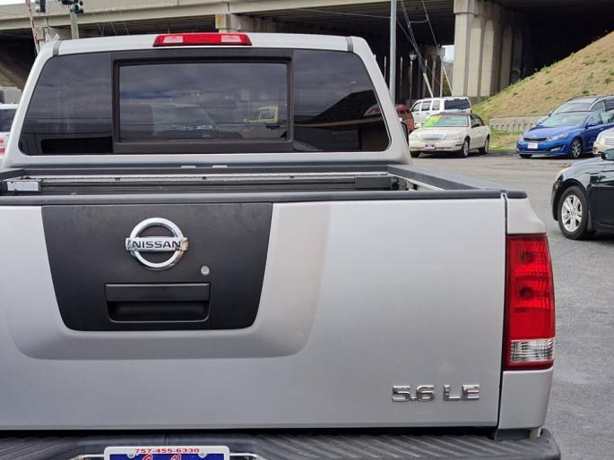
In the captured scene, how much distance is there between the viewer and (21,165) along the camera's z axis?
4.19 meters

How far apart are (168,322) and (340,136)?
214cm

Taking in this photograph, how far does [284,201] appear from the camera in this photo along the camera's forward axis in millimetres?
2497

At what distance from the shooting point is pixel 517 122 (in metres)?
40.6

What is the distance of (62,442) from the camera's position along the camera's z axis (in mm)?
2451

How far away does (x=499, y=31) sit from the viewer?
179ft

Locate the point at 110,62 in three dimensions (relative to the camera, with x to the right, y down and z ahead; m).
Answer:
(-0.97, -0.83, 4.22)

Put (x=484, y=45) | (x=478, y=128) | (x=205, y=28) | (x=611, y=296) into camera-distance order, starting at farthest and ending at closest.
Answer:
(x=205, y=28) > (x=484, y=45) > (x=478, y=128) > (x=611, y=296)

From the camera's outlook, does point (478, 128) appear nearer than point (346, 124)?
No

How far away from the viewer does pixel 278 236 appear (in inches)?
97.9

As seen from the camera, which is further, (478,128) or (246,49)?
(478,128)

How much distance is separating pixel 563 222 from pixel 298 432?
9.86 metres

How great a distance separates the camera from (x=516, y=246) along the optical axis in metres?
2.59

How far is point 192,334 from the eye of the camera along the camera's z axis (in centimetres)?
247

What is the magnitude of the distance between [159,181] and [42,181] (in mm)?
686

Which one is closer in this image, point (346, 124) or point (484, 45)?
point (346, 124)

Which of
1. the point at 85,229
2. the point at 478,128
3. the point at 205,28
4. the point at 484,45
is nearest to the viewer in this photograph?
the point at 85,229

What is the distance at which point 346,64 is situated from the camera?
442 centimetres

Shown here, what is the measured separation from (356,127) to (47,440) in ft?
8.09

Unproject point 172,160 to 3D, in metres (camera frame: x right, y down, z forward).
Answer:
(-0.66, -0.34, 4.16)

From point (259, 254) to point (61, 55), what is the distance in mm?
2247

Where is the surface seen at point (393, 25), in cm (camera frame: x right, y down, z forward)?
(403, -979, 4257)

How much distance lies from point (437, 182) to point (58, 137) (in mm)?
1896
